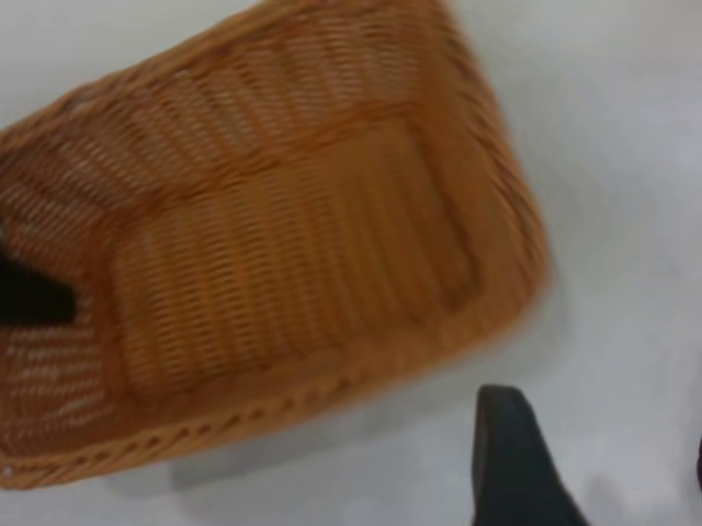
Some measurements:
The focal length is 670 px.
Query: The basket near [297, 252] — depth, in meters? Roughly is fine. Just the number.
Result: 0.37
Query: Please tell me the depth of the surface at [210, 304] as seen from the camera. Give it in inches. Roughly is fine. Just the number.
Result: 15
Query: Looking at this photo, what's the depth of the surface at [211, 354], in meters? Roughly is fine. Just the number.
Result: 0.37
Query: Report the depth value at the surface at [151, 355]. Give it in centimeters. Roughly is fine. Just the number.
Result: 38
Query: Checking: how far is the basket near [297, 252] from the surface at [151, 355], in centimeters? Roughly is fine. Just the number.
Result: 10
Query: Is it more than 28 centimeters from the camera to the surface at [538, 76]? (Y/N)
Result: Y
